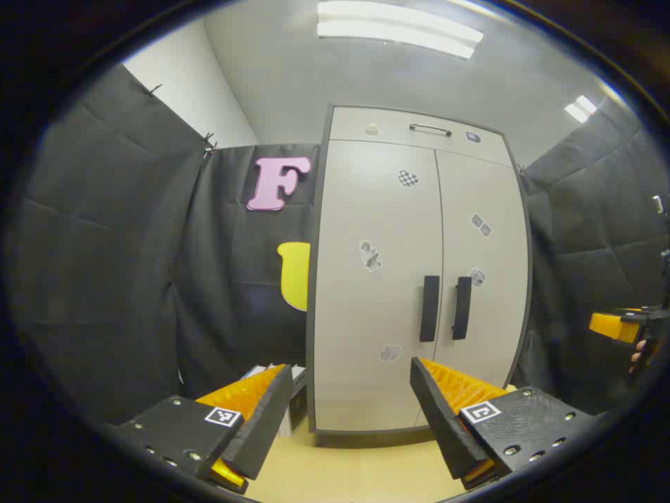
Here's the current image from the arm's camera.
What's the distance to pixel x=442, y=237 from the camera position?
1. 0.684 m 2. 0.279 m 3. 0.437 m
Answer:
3. 0.437 m
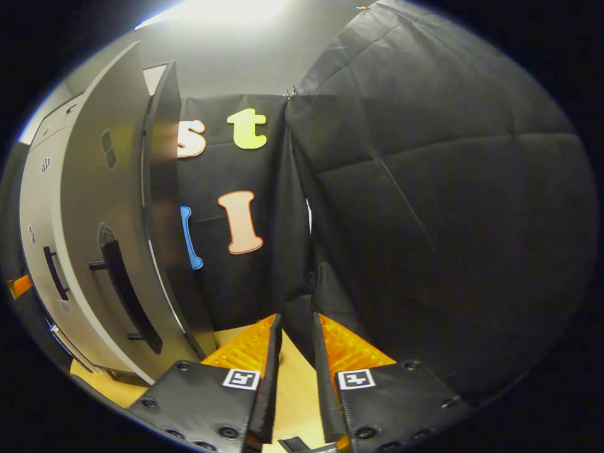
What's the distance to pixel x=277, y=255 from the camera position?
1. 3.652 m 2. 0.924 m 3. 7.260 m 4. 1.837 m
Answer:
2. 0.924 m
